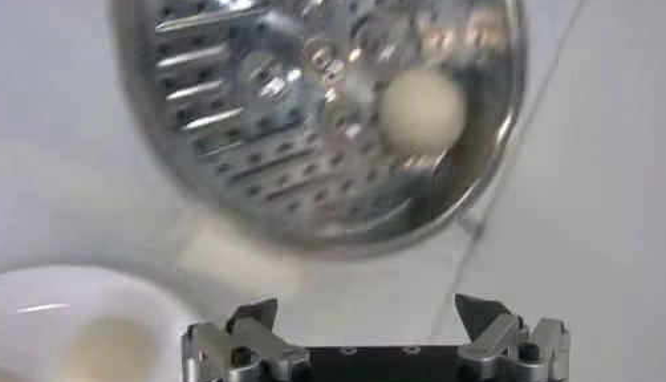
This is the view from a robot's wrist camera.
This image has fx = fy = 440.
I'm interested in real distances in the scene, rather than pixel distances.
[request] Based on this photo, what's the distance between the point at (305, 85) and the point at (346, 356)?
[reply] 24.4 centimetres
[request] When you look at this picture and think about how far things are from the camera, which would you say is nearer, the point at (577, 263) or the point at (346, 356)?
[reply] the point at (346, 356)
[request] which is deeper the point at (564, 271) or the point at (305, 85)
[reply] the point at (564, 271)
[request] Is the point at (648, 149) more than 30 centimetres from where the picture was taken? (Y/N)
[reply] Y
